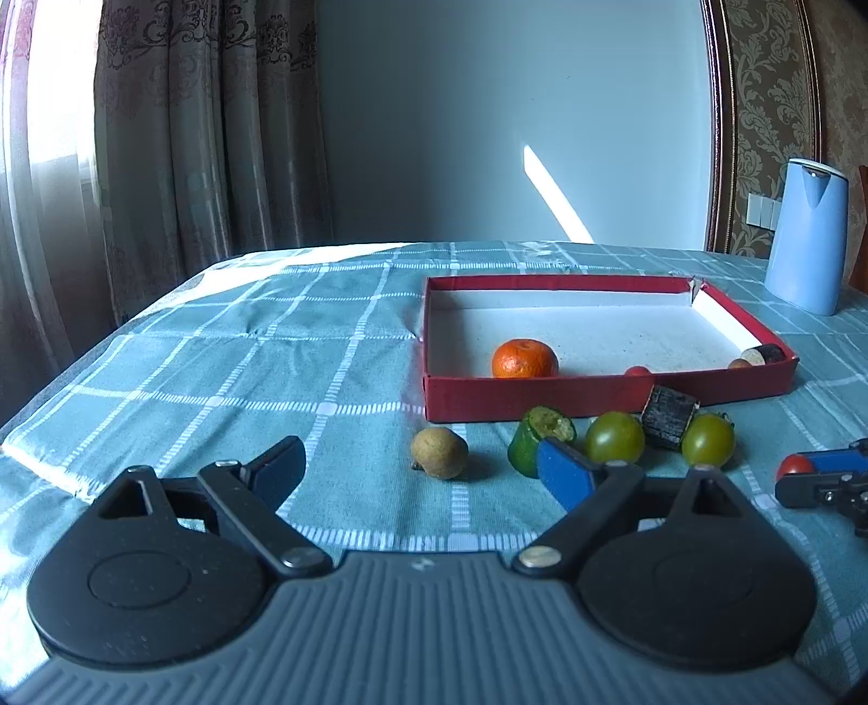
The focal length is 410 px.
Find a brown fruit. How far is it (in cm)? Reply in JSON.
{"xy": [439, 453], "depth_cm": 19.7}
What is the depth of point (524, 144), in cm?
106.3
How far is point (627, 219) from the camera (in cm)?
105.1
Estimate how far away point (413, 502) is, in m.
0.192
